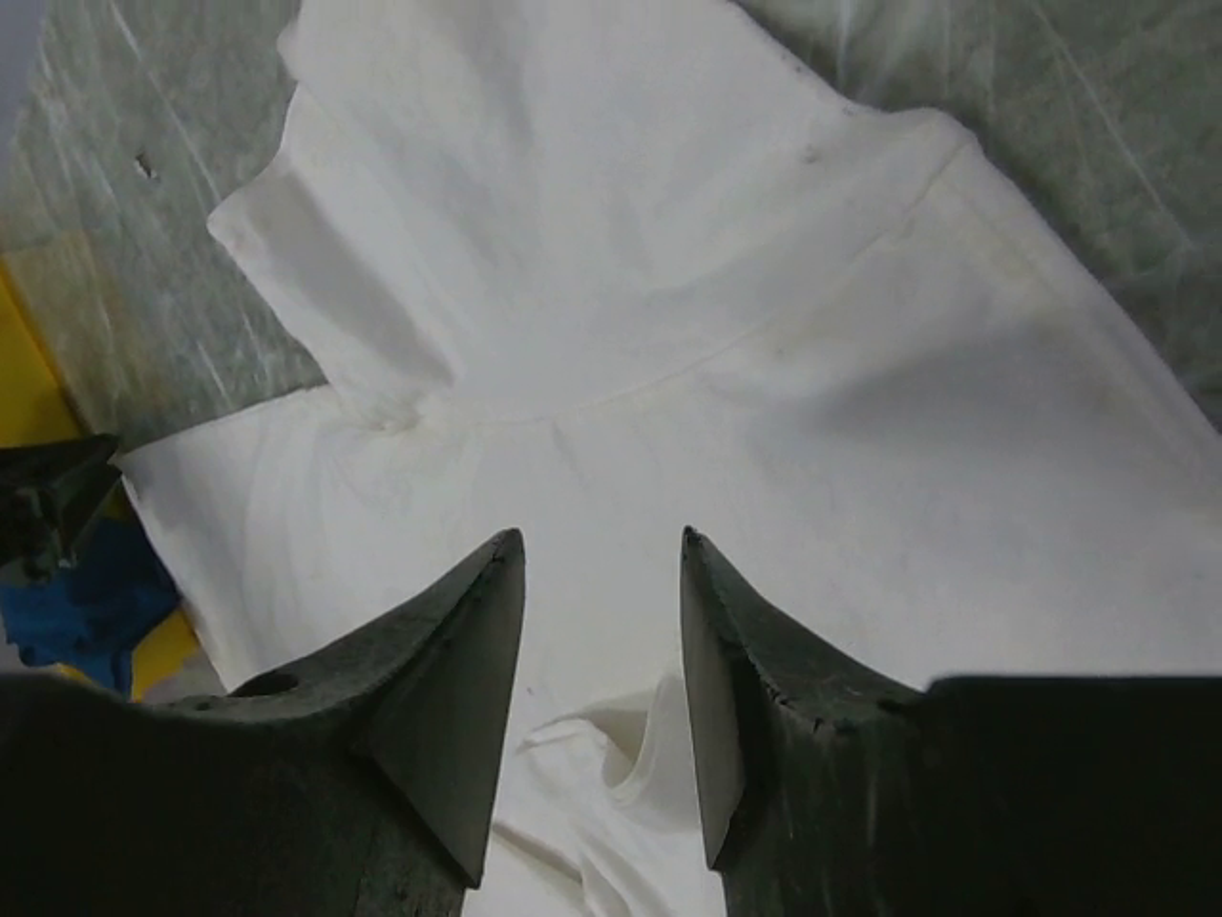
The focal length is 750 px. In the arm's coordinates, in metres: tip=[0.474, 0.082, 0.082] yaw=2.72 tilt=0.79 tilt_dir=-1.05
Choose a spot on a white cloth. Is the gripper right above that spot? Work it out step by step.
White cloth: at (621, 287)
Going straight down, the gripper lands at: (762, 444)
Error right in the picture ≈ -0.045 m
Error up in the picture ≈ 0.035 m
Picture right, in the arm's axes = (cos(yaw), sin(yaw)) = (cos(2.72), sin(2.72)) = (-0.912, 0.409)
Picture up, in the arm's axes = (-sin(yaw), cos(yaw)) = (-0.409, -0.912)
Move = error right · picture right + error up · picture up = -0.045 · (-0.912, 0.409) + 0.035 · (-0.409, -0.912) = (0.027, -0.050) m
New position = tip + move = (0.474, 0.082) + (0.027, -0.050) = (0.501, 0.032) m
Length of the move = √(0.027² + (-0.050)²) = 0.057 m
Lined up (within 0.02 m)? 0.057 ≥ 0.02, so no
